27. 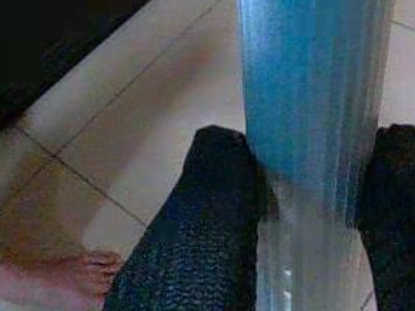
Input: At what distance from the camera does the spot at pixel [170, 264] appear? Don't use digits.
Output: Seven centimetres.
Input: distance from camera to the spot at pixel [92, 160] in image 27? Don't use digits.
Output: Ninety-two centimetres.
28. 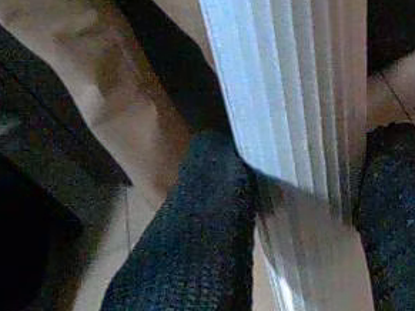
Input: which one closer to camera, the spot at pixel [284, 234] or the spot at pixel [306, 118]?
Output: The spot at pixel [306, 118].
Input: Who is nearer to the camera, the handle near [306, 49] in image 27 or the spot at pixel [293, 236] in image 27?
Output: The handle near [306, 49] in image 27.
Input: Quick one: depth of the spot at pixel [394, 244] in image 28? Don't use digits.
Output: Seven centimetres.
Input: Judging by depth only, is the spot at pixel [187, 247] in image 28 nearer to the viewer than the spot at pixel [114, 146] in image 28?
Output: Yes.
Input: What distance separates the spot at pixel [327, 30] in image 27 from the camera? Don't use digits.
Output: Seven centimetres.
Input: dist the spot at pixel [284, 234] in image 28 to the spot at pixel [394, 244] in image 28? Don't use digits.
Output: Three centimetres.
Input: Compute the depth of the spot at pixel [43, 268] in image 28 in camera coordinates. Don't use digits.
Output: Ninety-eight centimetres.
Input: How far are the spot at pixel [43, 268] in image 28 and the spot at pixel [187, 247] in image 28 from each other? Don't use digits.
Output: Ninety-six centimetres.
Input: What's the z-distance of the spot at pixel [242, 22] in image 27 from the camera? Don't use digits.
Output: Eight centimetres.
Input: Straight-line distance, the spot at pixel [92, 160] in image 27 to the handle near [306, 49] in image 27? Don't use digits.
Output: Eighty-seven centimetres.
